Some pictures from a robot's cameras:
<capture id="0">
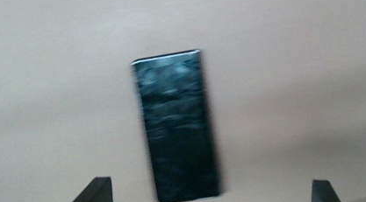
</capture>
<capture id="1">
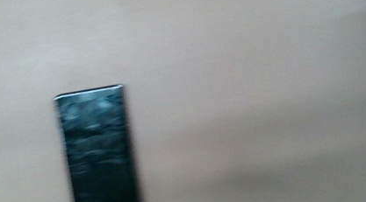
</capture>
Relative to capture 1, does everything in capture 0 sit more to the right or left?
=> right
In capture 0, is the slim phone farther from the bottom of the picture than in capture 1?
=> yes
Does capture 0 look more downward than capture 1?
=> yes
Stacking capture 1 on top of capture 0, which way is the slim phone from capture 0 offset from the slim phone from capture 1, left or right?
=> right
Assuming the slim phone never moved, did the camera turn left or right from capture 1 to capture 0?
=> left
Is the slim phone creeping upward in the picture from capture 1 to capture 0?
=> yes
